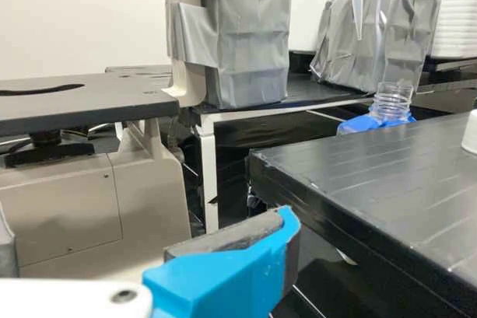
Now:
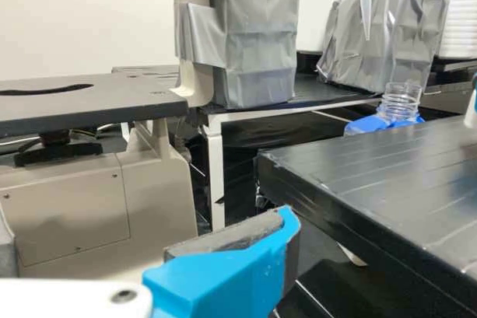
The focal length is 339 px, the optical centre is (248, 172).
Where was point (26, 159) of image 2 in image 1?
[17, 160]
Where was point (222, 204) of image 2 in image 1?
[215, 205]
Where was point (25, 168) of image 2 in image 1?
[16, 169]
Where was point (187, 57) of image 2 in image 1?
[179, 56]
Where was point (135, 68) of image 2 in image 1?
[129, 68]
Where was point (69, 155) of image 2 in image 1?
[60, 156]
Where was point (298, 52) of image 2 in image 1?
[291, 52]
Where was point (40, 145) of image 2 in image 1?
[31, 145]
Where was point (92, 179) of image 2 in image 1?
[83, 179]
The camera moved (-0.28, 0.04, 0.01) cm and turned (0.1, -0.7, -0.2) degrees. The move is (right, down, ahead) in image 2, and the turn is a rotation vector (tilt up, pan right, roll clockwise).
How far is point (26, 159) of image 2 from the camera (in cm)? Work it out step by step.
Same point in image 1: (17, 160)
Lens distortion: small
With the camera's turn undone = (17, 160) rotated by (-0.1, 0.7, 0.2) degrees = (23, 160)
Disparity in x = 23 − 26 = -3 px, too small to triangulate
Estimated depth ≈ 29.4 cm
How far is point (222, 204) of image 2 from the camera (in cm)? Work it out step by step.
Same point in image 1: (215, 205)
Lens distortion: small
With the camera's turn undone = (215, 205) rotated by (-0.1, 0.7, 0.2) degrees = (219, 205)
Disparity in x = 219 − 222 = -3 px, too small to triangulate
Estimated depth ≈ 37.5 cm
